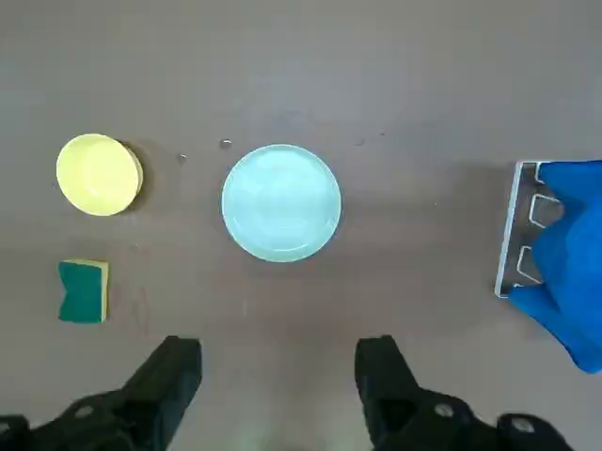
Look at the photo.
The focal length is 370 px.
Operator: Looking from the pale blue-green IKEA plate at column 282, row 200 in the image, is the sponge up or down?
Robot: down
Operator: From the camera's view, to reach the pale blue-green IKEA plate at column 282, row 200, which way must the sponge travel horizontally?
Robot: right
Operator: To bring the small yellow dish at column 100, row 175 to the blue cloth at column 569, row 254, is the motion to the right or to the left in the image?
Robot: right
